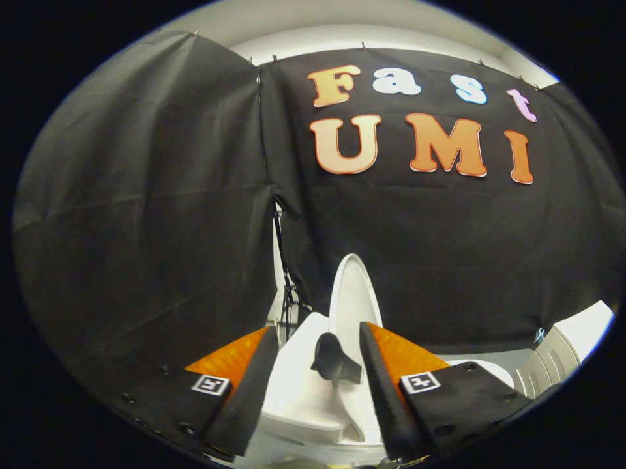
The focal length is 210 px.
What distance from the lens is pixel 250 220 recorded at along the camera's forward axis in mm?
1046

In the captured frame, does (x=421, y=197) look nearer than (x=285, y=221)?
Yes

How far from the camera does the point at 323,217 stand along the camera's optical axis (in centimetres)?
118.1

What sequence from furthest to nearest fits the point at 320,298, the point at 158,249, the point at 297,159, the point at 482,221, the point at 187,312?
the point at 320,298, the point at 297,159, the point at 482,221, the point at 187,312, the point at 158,249

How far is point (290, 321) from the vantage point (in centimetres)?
148.6

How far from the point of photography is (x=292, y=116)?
107.0 centimetres

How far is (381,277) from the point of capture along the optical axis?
3.670 feet

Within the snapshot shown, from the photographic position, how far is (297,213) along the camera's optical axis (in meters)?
1.256

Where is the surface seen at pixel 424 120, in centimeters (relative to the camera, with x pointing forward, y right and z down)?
(82.7, 55.0, -67.0)

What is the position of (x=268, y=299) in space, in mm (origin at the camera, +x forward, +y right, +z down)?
(1210, -271, 443)

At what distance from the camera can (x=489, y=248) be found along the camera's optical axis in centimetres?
83.8

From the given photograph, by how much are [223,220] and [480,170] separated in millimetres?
1259

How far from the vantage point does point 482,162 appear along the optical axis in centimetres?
76.4

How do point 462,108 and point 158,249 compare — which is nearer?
point 158,249

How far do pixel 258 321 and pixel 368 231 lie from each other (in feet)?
2.786

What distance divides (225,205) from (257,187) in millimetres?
255

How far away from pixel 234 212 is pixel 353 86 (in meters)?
1.030
